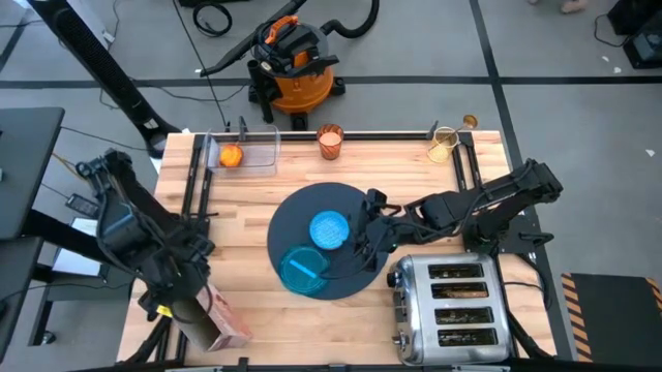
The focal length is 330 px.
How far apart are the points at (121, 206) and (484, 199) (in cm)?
65.4
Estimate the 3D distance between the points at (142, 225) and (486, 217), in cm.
82.0
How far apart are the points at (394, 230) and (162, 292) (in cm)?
41.0
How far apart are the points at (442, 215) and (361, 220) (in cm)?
15.7
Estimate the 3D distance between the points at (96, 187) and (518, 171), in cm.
79.7
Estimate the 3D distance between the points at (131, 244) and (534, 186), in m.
0.725
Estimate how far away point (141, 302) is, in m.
0.651
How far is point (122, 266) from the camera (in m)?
0.558
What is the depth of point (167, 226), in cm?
87.8
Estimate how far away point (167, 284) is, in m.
0.553
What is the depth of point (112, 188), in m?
0.602
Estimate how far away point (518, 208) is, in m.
0.766
